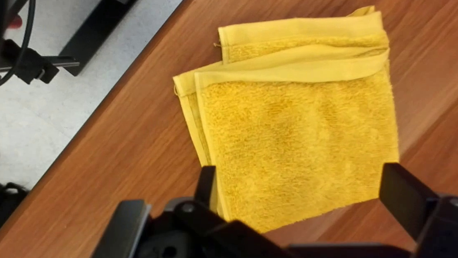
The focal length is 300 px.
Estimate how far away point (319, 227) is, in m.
0.320
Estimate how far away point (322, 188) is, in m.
0.293
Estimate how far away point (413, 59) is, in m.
0.279
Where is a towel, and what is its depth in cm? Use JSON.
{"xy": [305, 124], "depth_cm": 27.2}
